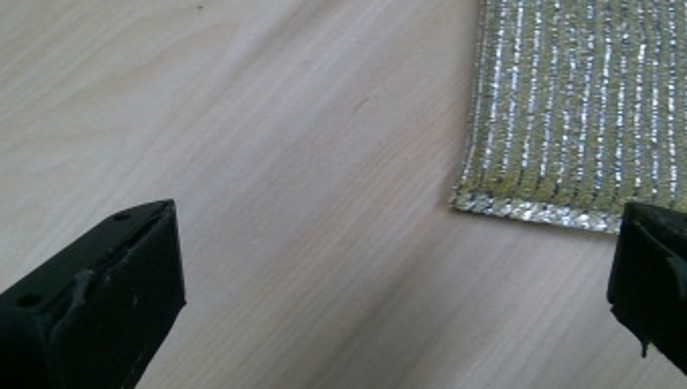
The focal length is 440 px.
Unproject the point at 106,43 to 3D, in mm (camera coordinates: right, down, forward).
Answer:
(-92, -59, 172)

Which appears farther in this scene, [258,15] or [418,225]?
[258,15]

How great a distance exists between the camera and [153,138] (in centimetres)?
16.3

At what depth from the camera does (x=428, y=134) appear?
16.3cm

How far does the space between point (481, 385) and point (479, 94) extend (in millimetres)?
104

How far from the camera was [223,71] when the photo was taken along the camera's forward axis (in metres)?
0.169

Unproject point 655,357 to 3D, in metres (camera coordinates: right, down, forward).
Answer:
(0.104, 0.055, 0.144)

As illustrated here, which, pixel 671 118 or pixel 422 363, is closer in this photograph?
pixel 422 363

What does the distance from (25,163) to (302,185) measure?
101mm

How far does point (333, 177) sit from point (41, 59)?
122 mm

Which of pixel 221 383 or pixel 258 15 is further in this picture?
pixel 258 15

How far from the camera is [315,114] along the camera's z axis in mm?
165

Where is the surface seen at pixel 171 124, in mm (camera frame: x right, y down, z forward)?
(-64, -26, 164)

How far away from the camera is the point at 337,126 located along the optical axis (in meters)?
0.164

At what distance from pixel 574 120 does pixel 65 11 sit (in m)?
0.203

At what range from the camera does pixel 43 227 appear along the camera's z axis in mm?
154

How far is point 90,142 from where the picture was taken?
0.532ft

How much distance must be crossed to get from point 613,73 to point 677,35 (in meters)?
0.035

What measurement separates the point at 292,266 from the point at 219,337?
0.033 metres

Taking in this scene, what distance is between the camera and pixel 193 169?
16.0 cm

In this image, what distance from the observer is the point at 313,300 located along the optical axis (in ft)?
0.486
